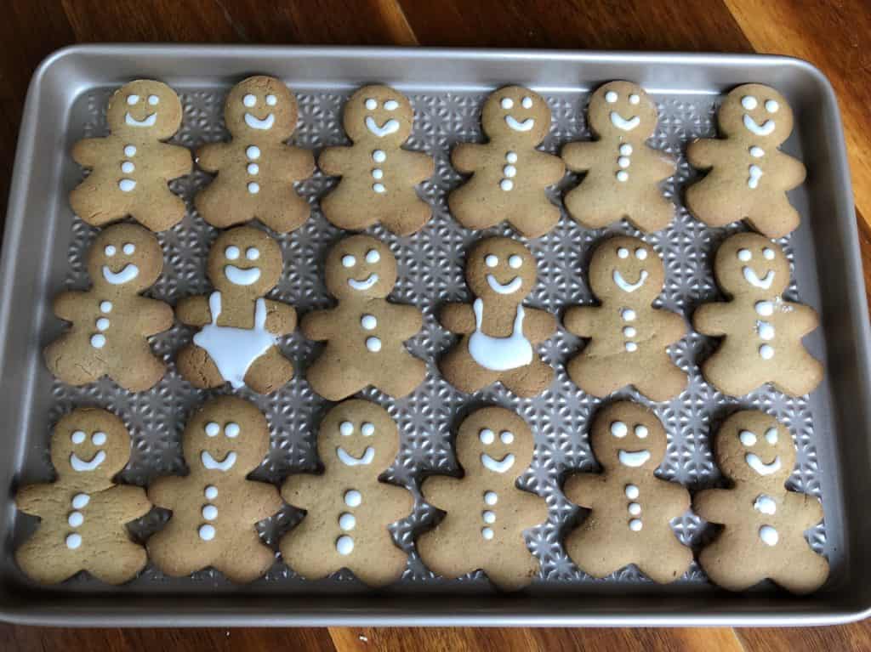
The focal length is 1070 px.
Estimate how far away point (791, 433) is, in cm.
54.1
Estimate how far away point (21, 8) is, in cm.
58.5
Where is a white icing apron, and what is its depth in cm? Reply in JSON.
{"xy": [234, 342], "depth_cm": 52.9}
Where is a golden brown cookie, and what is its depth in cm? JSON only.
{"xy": [350, 500], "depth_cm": 51.1}
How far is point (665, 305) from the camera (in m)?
0.56
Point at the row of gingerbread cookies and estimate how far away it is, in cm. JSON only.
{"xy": [375, 506], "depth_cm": 51.2}
